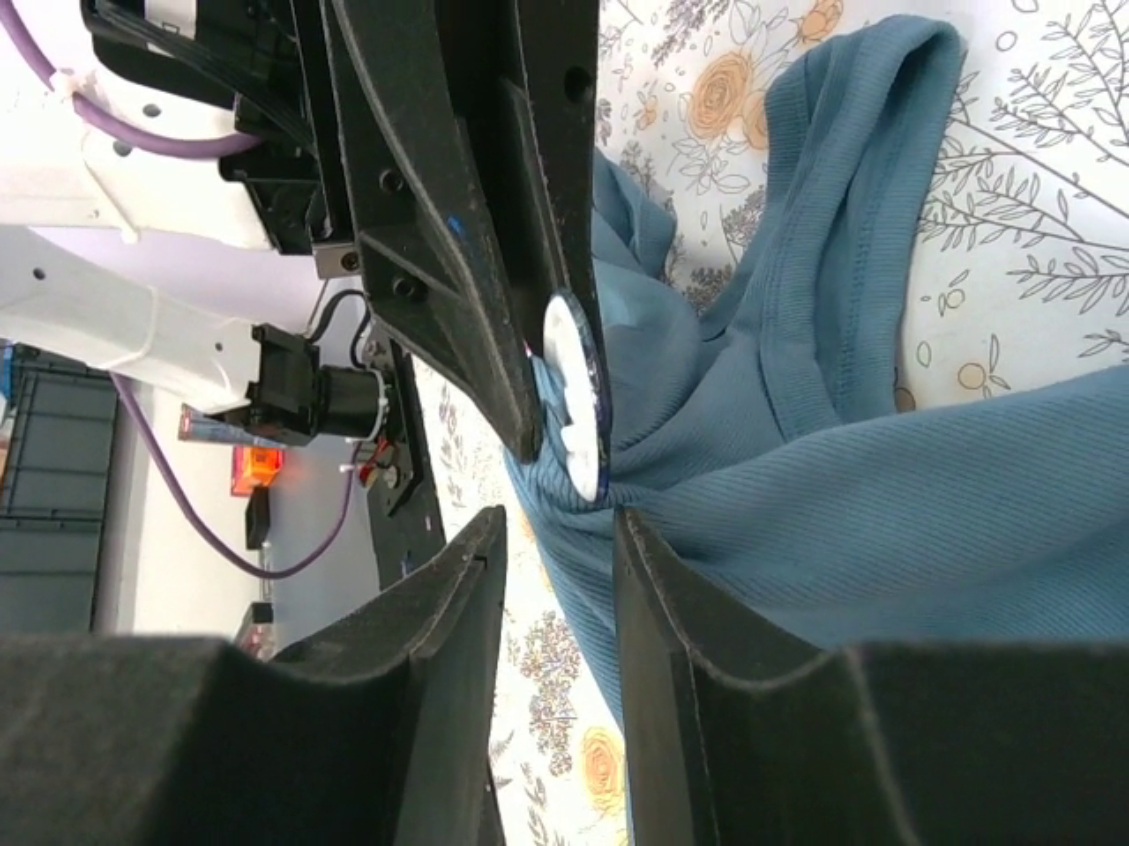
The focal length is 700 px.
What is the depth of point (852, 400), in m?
0.244
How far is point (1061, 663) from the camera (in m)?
0.033
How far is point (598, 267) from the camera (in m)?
0.332
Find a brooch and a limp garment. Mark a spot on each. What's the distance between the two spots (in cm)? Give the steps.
Brooch: at (568, 379), depth: about 14.8 cm
Limp garment: at (847, 512), depth: about 15.4 cm
Offset in the image plane: about 6.9 cm
Depth offset = 15.4 - 14.8 = 0.6 cm
Straight-line distance = sqrt(offset in the image plane^2 + depth offset^2) = sqrt(6.9^2 + 0.6^2) = 6.9 cm
